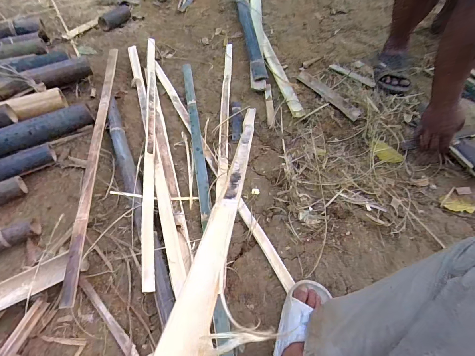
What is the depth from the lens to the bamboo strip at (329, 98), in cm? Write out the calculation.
Opposite edges: (299, 72), (358, 117)
Actual size parallel to the image plane: about 27.7 cm
Apparent size = sqrt((358 - 299)^2 + (117 - 72)^2) = 74 px
Focal length: about 260 px
Depth = focal length * actual size / apparent size = 260 * 27.7 / 74 = 97.3 cm
